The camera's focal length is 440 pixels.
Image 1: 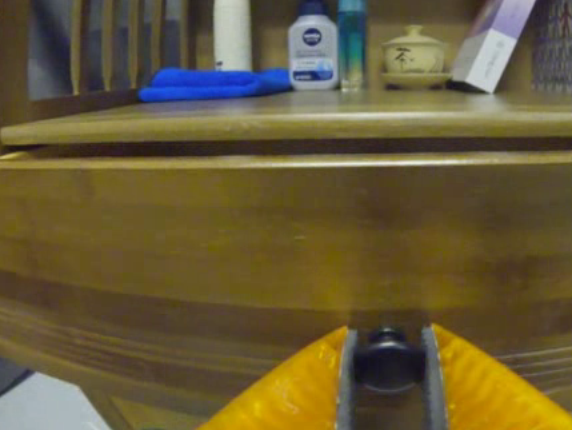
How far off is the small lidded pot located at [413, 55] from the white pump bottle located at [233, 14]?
8.6 in
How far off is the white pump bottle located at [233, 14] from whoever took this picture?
18.2 in
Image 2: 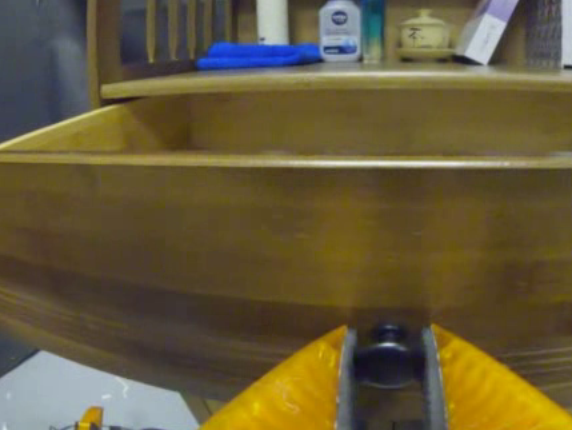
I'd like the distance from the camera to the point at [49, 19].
39.5 in
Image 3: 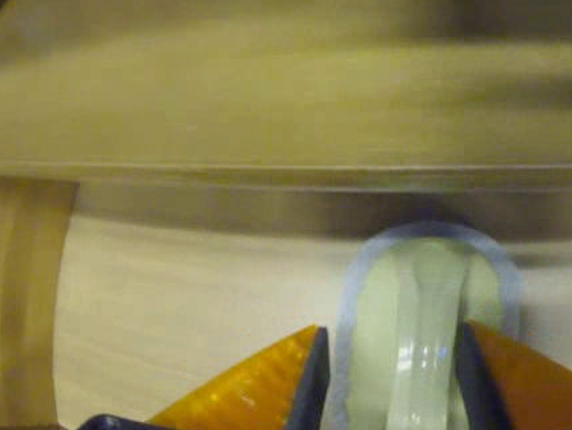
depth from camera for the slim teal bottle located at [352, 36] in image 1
19.2 in
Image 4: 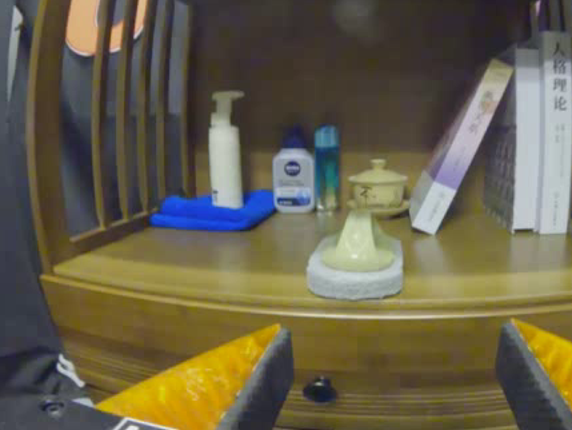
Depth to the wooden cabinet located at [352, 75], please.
24.5 in
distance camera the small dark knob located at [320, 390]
12.4 in
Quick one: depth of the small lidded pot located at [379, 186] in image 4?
22.6 in
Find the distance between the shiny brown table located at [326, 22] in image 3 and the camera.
4.3 in
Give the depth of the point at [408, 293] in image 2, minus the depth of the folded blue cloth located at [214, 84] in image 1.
-11.1 in
